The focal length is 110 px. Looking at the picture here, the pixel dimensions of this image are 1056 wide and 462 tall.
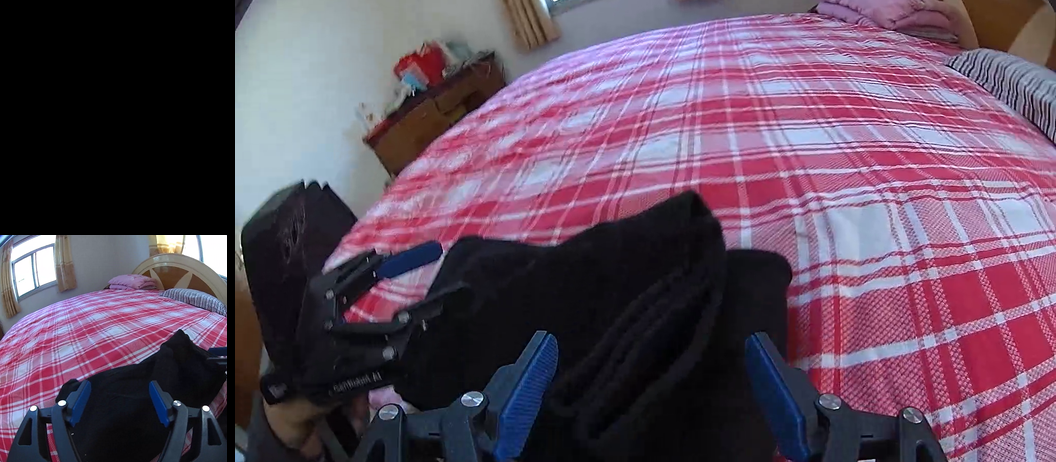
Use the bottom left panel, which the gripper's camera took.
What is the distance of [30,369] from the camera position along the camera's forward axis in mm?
233

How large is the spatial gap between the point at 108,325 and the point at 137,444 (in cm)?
35.6

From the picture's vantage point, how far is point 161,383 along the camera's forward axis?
0.13 m

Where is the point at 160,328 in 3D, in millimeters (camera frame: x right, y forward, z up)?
(151, 320, 67)

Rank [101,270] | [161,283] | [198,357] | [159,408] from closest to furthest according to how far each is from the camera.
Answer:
[159,408], [198,357], [161,283], [101,270]

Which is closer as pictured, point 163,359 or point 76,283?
point 163,359

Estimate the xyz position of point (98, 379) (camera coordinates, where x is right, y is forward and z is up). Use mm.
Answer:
(-23, 152, -45)

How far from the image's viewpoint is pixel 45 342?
0.34m

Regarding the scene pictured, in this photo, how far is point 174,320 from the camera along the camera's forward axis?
0.36 m

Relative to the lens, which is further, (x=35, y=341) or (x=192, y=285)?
(x=192, y=285)

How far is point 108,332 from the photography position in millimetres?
342

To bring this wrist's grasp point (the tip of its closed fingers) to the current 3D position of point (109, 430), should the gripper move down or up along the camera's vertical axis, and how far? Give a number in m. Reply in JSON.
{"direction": "down", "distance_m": 0.053}

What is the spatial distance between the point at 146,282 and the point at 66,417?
1.37m

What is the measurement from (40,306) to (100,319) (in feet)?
6.70

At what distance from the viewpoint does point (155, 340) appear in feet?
0.91

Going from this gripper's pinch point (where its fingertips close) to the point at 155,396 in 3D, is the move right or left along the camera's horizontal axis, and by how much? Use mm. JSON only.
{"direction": "right", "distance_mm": 31}

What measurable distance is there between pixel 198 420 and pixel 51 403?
0.725 ft

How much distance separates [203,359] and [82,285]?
231.7cm

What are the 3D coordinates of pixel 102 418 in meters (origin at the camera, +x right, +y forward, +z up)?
(-0.015, 0.109, -0.085)

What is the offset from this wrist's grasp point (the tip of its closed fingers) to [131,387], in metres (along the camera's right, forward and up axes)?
(0.018, 0.007, -0.010)

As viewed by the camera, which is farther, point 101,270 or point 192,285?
point 101,270

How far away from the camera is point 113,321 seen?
0.41 meters

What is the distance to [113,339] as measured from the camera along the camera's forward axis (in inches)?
12.04

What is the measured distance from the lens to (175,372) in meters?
0.14

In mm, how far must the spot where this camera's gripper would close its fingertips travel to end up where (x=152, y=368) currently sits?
57

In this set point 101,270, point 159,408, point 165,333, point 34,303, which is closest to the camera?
point 159,408
